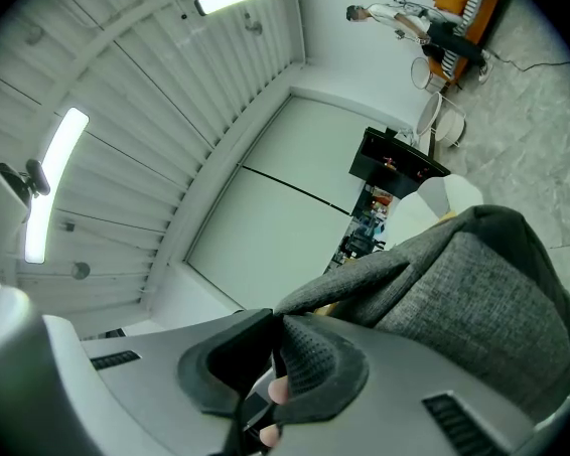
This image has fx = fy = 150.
In this image, the depth of the spot at (267, 108) is roughly 212 centimeters.
In this image, the depth of the spot at (346, 119) is roughly 212 centimeters.
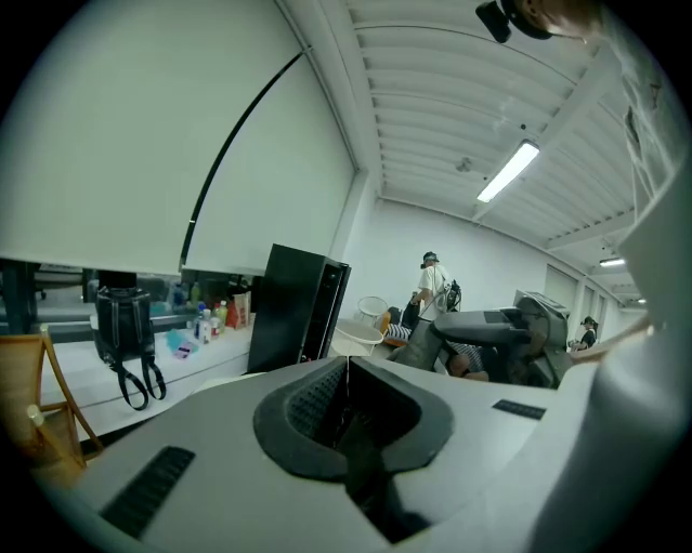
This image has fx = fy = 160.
In this image, the depth of the spot at (394, 232) is roughly 308 centimeters.
In this image, the depth of the black cabinet located at (298, 307) is roughly 86 centimeters.
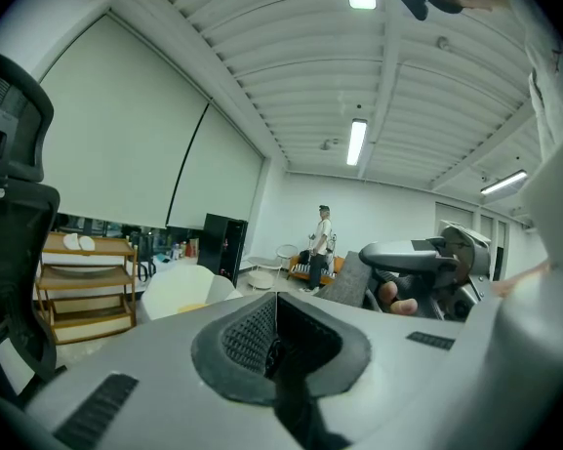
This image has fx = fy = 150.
In this image, the depth of the armchair located at (181, 288) is roughly 113 centimeters.
In this image, the depth of the spot at (374, 163) is roughly 290 centimeters.
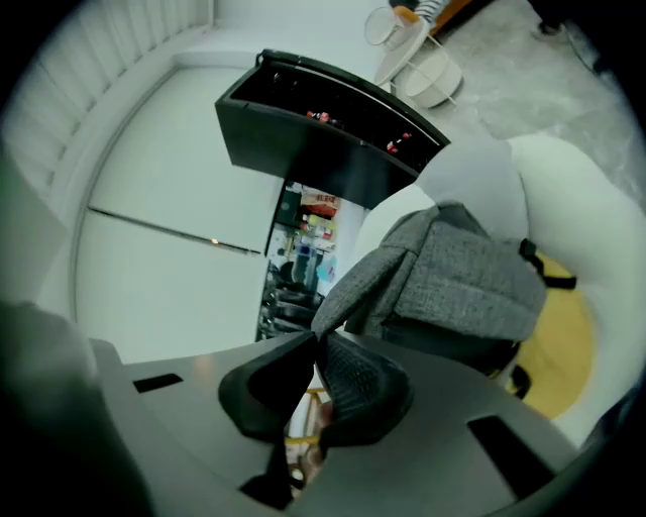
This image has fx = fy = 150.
In this image, the depth of the spot at (228, 308) is roughly 80 centimeters.
In this image, the depth of the spot at (238, 322) is roughly 81 centimeters.
